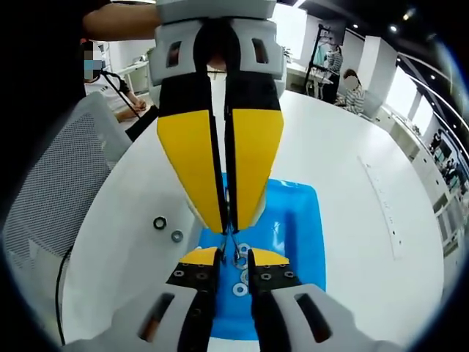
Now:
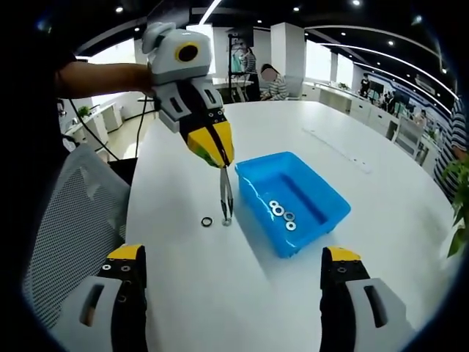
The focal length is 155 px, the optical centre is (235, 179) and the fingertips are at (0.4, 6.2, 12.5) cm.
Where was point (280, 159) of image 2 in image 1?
[299, 193]
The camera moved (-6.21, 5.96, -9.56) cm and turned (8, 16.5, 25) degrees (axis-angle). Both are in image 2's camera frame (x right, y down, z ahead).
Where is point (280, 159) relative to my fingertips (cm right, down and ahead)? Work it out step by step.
Same point in image 1: (299, 193)
Lens distortion: small
With the camera's turn undone = (299, 193) rotated by (-8, -16.5, -25) degrees = (257, 195)
Shift in y = 195 − 159 = 36 px
Pixels from centre = 195 − 179 = 16 px
Depth = (focal length × move down − pixels from centre × move ahead) / shift = (155 × 5.96 − 16 × (-9.56)) / 36 = (923.8 − (-152.96)) / 36 = 1076.76 / 36 = 29.9 cm
Right of the camera ≈ 9.0 cm
Down from the camera ≈ -4.0 cm
From the fingertips = (right, down, depth) − fingertips = (9.0, -4.0, 29.9) − (0.4, 6.2, 12.5) = (8.6, -10.2, 17.4) cm
Between the fingers? no
